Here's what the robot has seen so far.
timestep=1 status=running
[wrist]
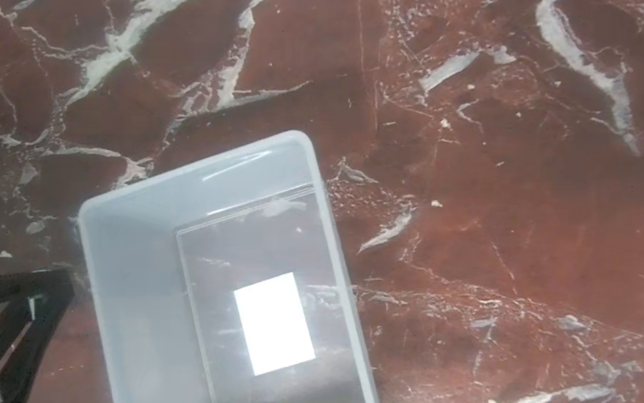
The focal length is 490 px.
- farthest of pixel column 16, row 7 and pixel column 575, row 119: pixel column 16, row 7
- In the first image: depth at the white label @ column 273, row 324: 26.7 centimetres
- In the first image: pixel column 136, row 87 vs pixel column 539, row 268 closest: pixel column 539, row 268
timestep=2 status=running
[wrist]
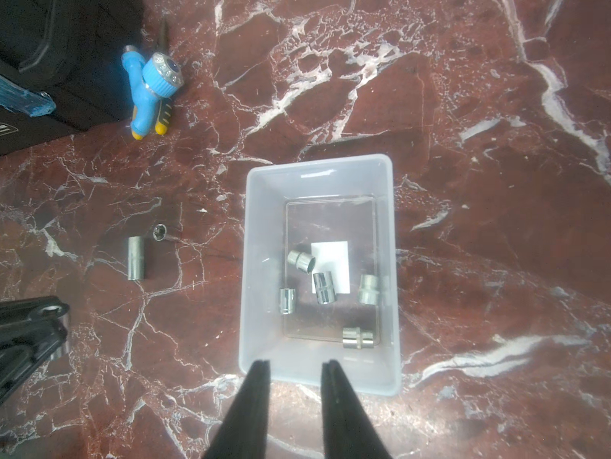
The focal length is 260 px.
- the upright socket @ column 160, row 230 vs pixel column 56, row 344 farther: the upright socket @ column 160, row 230
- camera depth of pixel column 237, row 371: 25.9 centimetres
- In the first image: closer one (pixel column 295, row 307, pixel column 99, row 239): pixel column 99, row 239
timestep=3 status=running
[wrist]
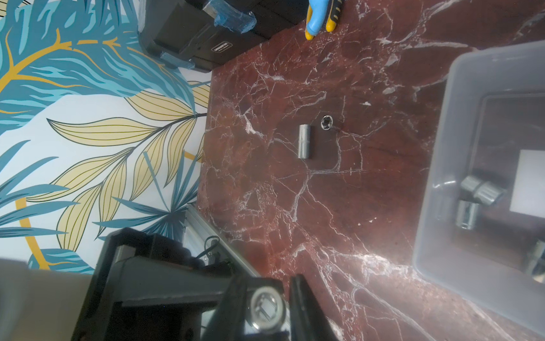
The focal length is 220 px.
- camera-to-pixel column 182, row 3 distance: 30.6 centimetres
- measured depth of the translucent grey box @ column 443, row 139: 15.4 centimetres
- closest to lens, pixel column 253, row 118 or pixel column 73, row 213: pixel column 253, row 118
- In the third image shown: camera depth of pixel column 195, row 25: 36.1 centimetres
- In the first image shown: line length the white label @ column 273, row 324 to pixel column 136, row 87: 15.7 centimetres
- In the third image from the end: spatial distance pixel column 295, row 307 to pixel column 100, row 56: 18.9 centimetres
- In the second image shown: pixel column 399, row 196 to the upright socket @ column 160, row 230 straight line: 26.4 centimetres
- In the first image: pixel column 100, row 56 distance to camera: 30.8 centimetres
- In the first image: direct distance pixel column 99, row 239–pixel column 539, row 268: 21.4 centimetres
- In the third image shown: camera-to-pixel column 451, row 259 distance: 18.7 centimetres
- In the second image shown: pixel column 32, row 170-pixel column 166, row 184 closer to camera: pixel column 166, row 184
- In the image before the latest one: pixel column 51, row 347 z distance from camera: 13.3 centimetres
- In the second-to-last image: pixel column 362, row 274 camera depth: 22.9 centimetres
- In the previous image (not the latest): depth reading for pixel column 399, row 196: 24.5 centimetres
